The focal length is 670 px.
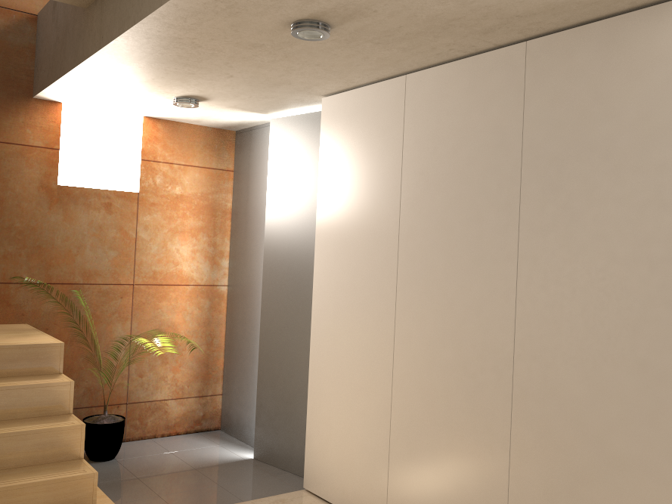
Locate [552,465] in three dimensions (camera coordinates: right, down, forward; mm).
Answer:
(896, 883, 2788)

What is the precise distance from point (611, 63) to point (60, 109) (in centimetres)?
381

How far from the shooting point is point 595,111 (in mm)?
2682

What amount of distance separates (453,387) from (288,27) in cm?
186

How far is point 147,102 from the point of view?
15.5 ft

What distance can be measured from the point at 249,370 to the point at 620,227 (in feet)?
11.2

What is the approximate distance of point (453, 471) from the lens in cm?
323

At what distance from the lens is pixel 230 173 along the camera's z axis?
18.6 ft

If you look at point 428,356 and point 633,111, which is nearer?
point 633,111

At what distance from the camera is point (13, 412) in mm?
3580

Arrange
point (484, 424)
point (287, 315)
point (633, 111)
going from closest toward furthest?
point (633, 111), point (484, 424), point (287, 315)

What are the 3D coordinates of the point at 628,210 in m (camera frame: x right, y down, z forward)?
(1.12, -0.16, 2.55)

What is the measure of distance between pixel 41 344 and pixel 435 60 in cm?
271

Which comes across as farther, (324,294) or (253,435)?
(253,435)

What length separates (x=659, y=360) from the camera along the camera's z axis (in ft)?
7.99

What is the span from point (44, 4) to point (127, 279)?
210 cm

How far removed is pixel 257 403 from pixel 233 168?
1.98m

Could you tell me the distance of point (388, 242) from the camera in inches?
145

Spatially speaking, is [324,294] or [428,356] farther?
[324,294]

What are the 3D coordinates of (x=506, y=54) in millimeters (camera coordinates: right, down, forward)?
(784, -913, 3063)

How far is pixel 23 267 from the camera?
4.74m

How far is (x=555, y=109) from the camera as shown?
9.30ft

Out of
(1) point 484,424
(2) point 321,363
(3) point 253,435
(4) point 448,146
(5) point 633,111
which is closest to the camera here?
(5) point 633,111
